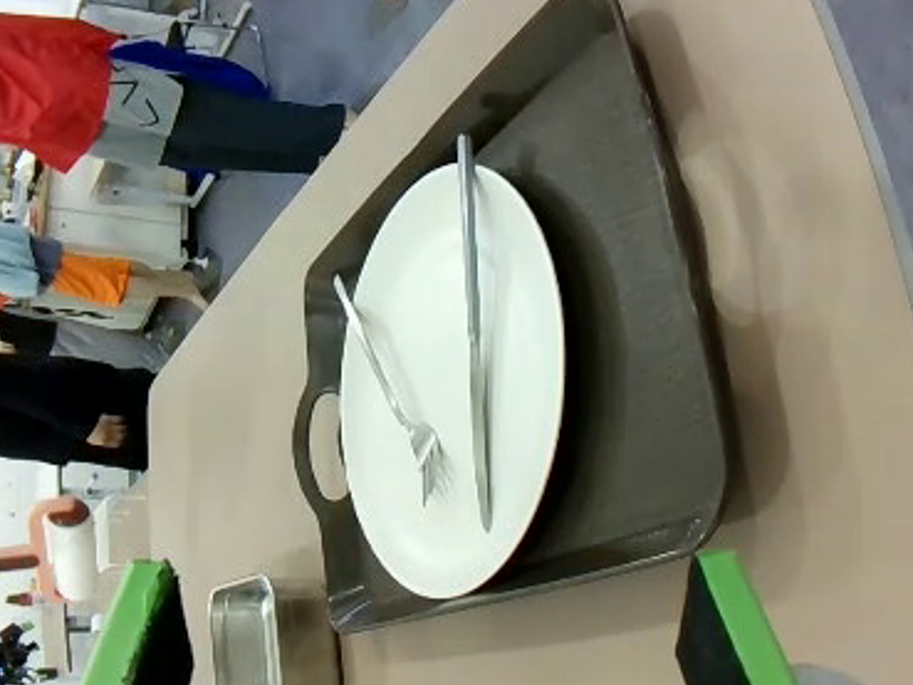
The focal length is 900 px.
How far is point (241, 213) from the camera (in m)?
3.875
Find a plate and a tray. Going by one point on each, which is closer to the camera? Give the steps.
Plate: pixel (436, 550), depth ≈ 52.4 cm
Tray: pixel (557, 114), depth ≈ 47.2 cm
Compare the depths: 47.2 < 52.4
Answer: tray
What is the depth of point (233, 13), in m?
3.860
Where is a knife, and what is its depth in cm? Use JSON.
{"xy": [463, 142], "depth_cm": 50.9}
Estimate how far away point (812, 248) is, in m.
0.336
